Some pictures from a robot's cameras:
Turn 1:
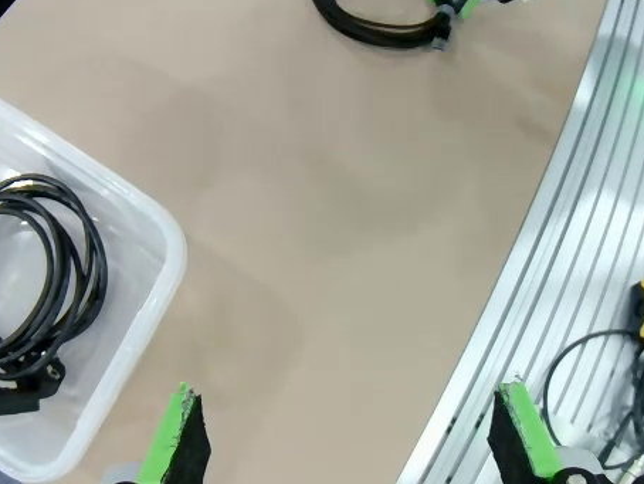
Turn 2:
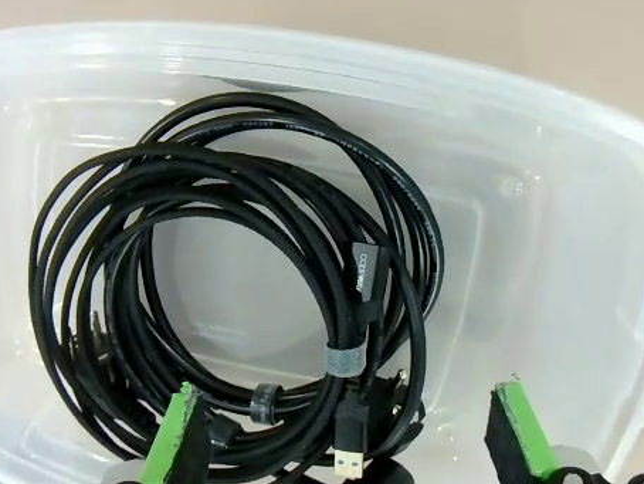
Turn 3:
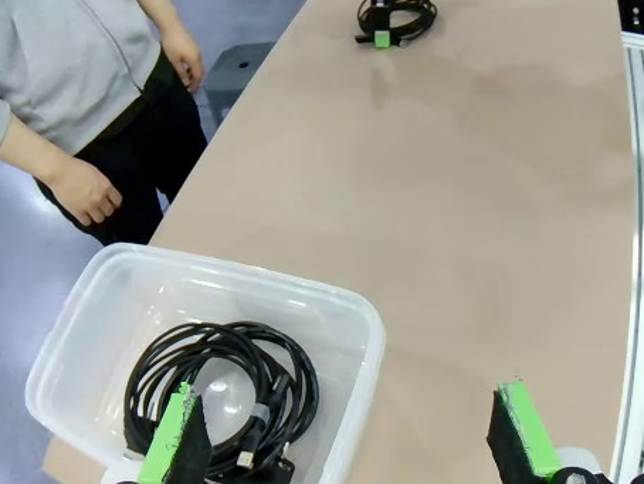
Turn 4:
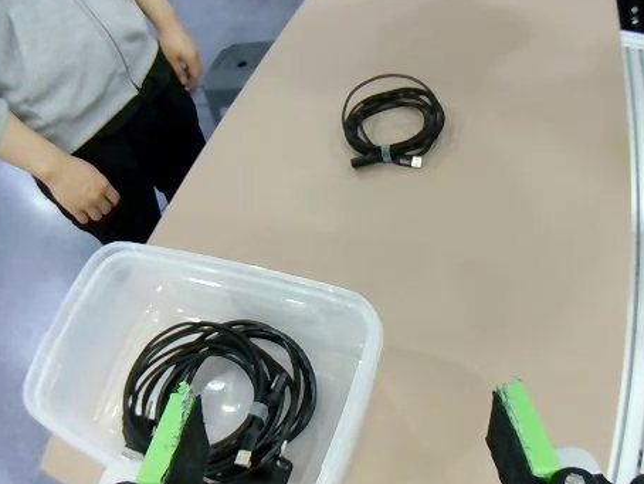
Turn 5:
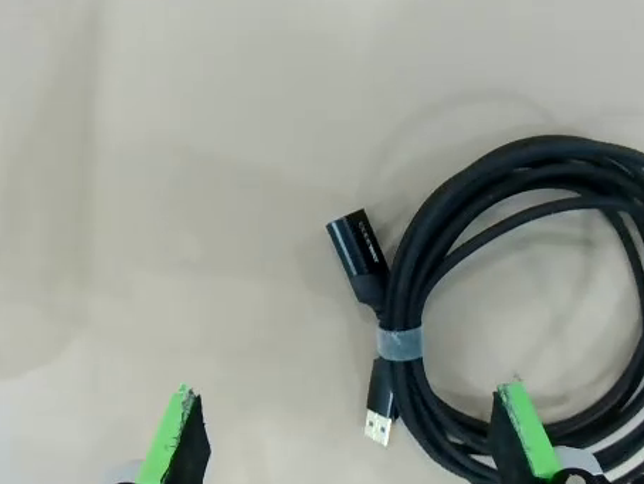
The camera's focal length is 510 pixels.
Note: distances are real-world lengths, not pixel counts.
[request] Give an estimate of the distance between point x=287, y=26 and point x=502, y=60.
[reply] The direct distance between point x=287, y=26 and point x=502, y=60 works out to 81mm.
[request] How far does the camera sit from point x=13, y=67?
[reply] The image puts point x=13, y=67 at a depth of 193mm.
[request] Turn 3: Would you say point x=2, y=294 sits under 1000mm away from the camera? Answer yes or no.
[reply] No.
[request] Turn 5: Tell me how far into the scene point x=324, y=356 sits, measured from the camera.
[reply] The camera sees point x=324, y=356 at a depth of 197mm.
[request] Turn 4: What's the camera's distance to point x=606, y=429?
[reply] Point x=606, y=429 sits 405mm from the camera.
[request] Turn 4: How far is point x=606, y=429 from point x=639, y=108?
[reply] Straight-line distance, point x=606, y=429 to point x=639, y=108: 653mm.
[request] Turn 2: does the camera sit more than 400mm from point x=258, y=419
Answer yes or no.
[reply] No.
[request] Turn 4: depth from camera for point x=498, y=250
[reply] Point x=498, y=250 lies at roughly 541mm from the camera.
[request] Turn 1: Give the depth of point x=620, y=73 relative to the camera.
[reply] Point x=620, y=73 appears at a camera distance of 696mm.
